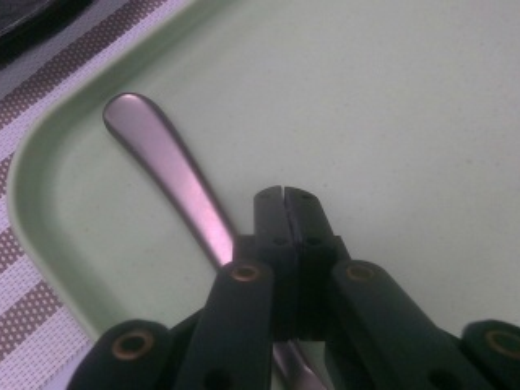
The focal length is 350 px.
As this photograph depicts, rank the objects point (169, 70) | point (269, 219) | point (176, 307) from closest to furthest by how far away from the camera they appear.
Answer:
point (269, 219) < point (176, 307) < point (169, 70)

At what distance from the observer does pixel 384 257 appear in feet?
0.37

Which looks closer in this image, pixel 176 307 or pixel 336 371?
pixel 336 371

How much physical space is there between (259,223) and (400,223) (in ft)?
0.18

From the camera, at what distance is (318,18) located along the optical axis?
0.14 meters

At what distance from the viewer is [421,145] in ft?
0.40

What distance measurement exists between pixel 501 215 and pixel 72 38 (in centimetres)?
17.0

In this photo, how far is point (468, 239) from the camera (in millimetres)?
114

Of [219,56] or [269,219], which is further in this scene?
[219,56]

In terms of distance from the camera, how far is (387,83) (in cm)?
12.9

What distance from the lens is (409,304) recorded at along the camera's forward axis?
62mm

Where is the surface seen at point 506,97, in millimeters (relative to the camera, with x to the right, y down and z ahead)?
(88, -35, 128)

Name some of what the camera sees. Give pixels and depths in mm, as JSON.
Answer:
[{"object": "metal utensil handle", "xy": [168, 173], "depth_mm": 117}]

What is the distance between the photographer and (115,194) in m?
0.12

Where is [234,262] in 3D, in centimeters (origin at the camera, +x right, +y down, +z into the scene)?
(-0.5, 1.4, 7.3)

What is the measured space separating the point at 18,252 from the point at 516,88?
7.23 inches

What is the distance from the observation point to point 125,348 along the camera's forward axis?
54 millimetres

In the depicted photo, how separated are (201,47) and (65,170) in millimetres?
66
